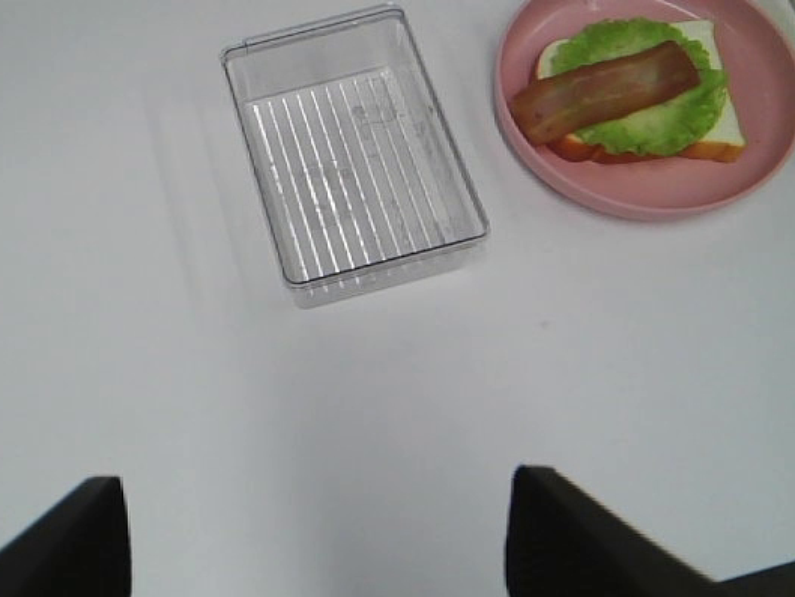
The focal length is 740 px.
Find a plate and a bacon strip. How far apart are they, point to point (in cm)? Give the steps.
Plate: at (668, 188), depth ≈ 51.1 cm
Bacon strip: at (553, 106), depth ≈ 50.6 cm
Gap across the image ≈ 9.7 cm
Depth gap = 51.1 − 50.6 = 0.5 cm
Distance = √(gap across the image² + depth gap²) = √(9.7² + 0.5²) = 9.7 cm
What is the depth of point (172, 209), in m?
0.526
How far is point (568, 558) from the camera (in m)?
0.097
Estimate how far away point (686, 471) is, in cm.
44.9
